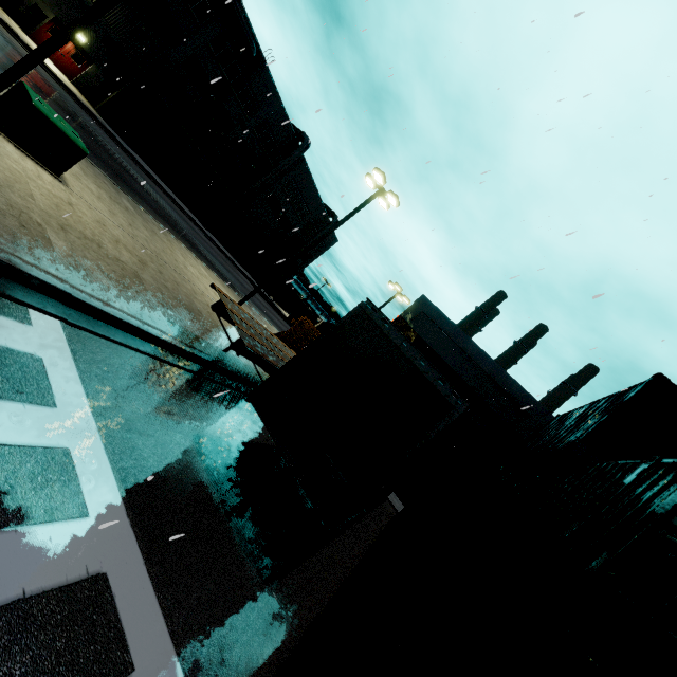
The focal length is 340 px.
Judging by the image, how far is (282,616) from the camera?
192 inches

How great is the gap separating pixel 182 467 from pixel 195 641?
2338mm

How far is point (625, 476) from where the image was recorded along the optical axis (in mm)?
4848

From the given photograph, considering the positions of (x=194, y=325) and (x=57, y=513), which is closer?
(x=57, y=513)

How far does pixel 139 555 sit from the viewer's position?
11.8ft

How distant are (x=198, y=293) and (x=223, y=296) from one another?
5439mm

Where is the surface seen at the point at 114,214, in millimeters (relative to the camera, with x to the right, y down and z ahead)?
(-7172, -3985, 10852)

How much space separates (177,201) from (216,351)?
28.9 metres

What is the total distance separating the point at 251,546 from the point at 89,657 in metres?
2.94

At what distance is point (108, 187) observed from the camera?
12602mm

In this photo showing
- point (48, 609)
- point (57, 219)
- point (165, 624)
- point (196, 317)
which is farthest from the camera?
point (196, 317)

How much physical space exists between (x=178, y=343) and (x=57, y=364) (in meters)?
3.35

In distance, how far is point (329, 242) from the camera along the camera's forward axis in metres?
56.8

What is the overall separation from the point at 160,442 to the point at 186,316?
5417mm

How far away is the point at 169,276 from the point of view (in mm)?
11367

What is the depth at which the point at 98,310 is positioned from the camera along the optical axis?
5906mm

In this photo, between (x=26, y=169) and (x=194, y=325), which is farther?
(x=194, y=325)

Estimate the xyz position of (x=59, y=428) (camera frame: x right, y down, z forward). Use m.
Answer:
(-3.16, 1.03, 3.84)

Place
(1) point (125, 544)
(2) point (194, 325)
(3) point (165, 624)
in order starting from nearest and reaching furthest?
(3) point (165, 624)
(1) point (125, 544)
(2) point (194, 325)

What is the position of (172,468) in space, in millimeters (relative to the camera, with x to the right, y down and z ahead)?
(-2485, 1945, 5082)

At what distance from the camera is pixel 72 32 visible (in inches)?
293

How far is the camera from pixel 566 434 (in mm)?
9039

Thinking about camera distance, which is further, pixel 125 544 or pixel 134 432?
pixel 134 432
